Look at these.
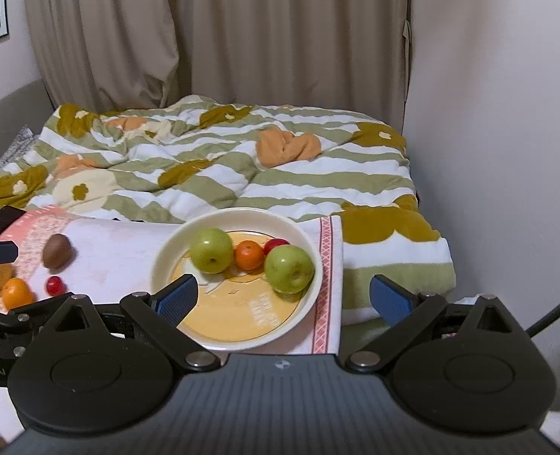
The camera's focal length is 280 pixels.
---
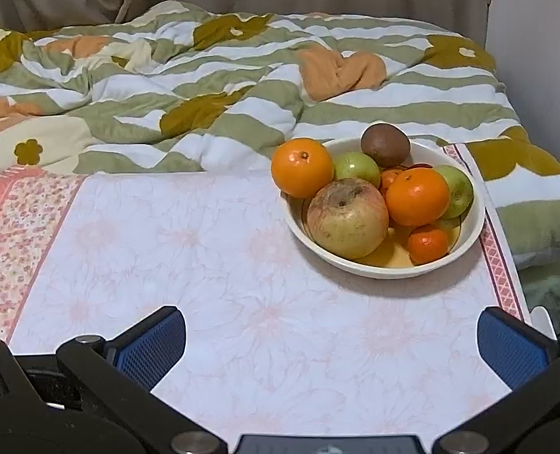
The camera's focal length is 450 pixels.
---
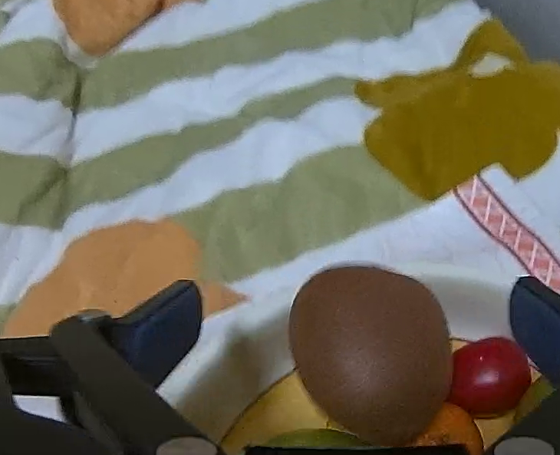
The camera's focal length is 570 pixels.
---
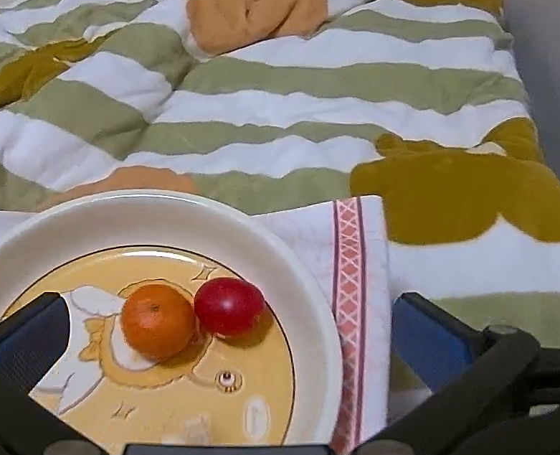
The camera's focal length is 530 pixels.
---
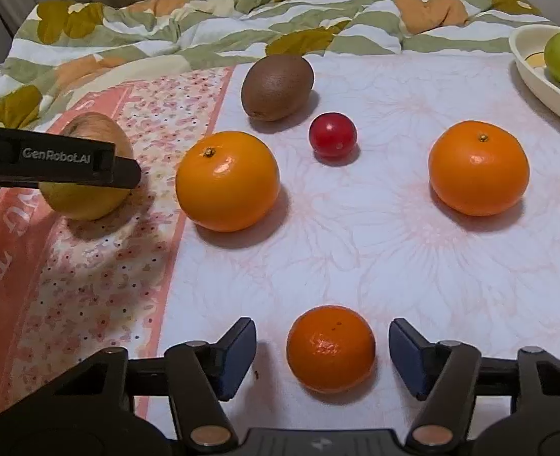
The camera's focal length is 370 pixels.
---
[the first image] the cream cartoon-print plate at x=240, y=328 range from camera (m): 0.28
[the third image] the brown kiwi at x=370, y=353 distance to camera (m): 0.17
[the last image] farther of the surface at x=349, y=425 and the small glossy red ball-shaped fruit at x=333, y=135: small glossy red ball-shaped fruit at x=333, y=135
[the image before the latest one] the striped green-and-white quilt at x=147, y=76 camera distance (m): 0.66
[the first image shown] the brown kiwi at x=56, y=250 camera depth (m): 0.33
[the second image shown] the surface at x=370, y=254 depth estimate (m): 0.42
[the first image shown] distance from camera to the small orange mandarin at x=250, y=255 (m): 0.32
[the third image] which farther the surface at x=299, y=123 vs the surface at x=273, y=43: surface at x=273, y=43
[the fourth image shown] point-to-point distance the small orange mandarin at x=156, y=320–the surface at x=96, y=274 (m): 0.06
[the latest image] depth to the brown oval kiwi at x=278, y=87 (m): 0.26
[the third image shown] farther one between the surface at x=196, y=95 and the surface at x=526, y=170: surface at x=196, y=95
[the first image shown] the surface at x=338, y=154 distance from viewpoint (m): 0.88
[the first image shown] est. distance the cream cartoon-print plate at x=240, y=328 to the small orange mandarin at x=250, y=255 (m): 0.09
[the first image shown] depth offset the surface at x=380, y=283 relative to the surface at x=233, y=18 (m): -0.93
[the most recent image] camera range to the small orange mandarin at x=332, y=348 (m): 0.14
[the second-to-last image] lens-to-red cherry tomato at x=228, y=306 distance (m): 0.25
